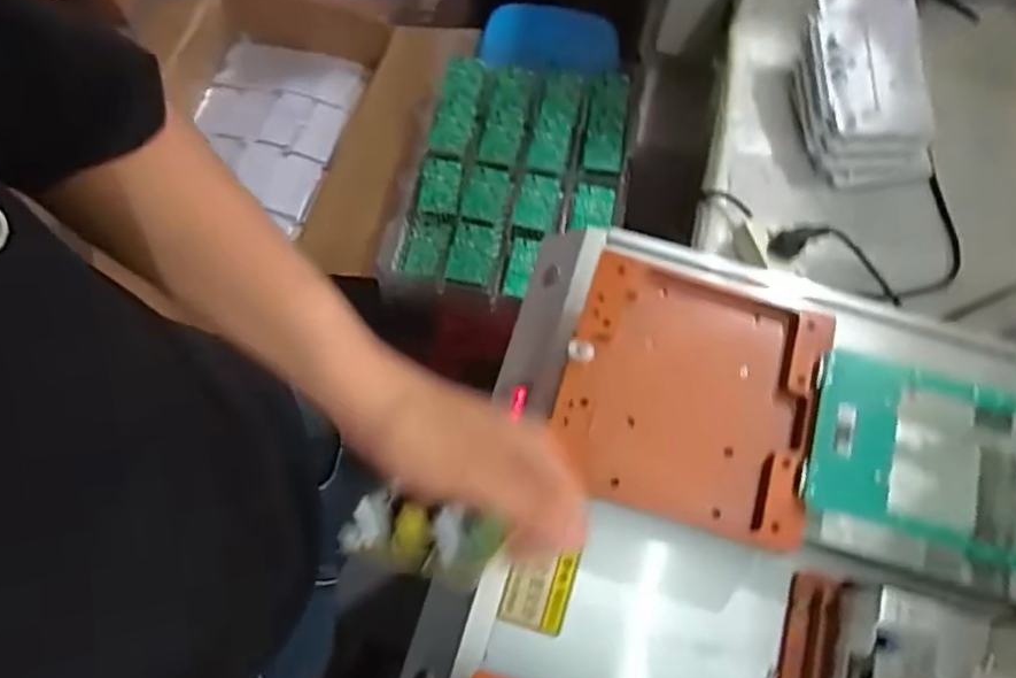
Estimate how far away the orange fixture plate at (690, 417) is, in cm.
51.5
